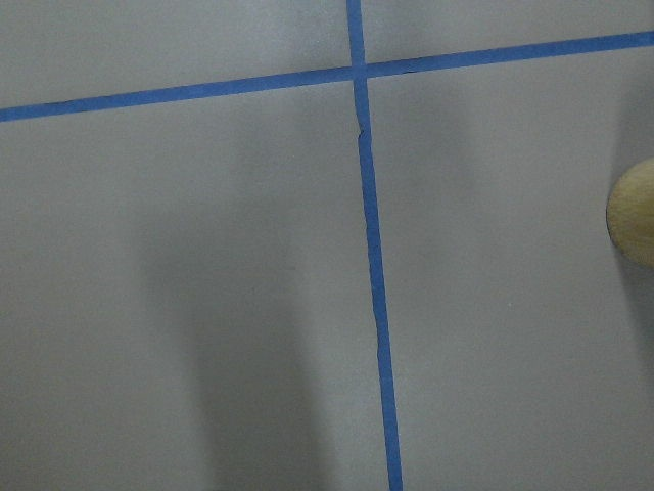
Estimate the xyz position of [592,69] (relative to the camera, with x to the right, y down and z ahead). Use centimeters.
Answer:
(18.6, -12.3, 33.3)

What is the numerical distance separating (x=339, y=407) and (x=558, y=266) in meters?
0.190

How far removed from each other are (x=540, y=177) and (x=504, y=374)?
14.5 cm

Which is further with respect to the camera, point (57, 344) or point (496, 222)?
point (57, 344)

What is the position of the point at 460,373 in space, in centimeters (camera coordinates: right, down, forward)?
(9.7, 9.6, 34.8)

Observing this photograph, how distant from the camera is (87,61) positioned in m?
0.355

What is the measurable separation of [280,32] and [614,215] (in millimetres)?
269

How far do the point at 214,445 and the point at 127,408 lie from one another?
2.88 inches

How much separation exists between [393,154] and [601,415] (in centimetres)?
24.3

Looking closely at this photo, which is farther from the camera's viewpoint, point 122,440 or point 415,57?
point 122,440

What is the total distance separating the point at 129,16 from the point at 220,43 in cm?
7.2

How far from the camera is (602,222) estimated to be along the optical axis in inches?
13.26

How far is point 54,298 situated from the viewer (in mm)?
364

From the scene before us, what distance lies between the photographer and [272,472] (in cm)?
36.0

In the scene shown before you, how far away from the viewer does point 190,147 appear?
1.157ft

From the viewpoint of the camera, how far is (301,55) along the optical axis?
34.5cm

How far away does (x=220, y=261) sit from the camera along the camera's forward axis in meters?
0.355

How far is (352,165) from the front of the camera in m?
0.346

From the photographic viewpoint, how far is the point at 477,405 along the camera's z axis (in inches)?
13.71

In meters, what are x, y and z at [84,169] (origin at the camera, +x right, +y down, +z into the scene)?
(-0.185, -0.057, 0.358)
